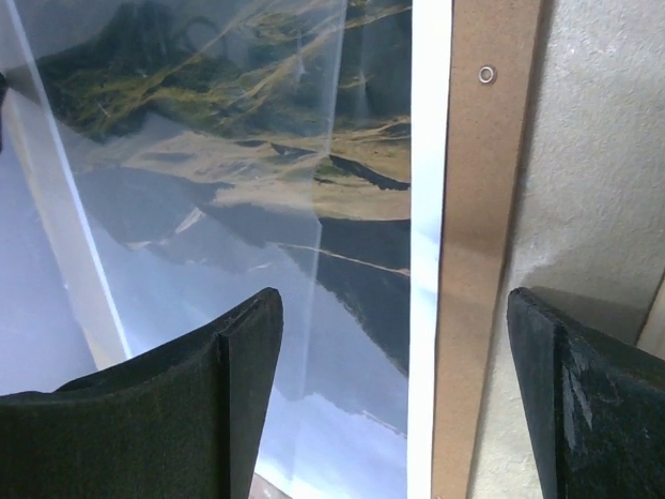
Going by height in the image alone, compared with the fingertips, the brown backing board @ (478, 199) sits higher.
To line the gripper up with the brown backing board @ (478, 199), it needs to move 3 cm to the right.
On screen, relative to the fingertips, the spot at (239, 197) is higher.
